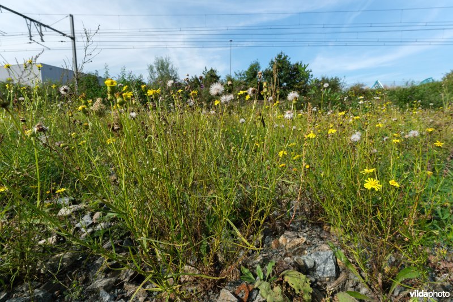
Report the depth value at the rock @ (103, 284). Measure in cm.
46.0 cm.
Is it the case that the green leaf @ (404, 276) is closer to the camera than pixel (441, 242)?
Yes.
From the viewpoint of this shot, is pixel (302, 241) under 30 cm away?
No.
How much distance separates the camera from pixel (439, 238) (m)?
0.465 m.
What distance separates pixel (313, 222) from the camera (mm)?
581 mm.
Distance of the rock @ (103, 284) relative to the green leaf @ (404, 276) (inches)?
18.7 in.
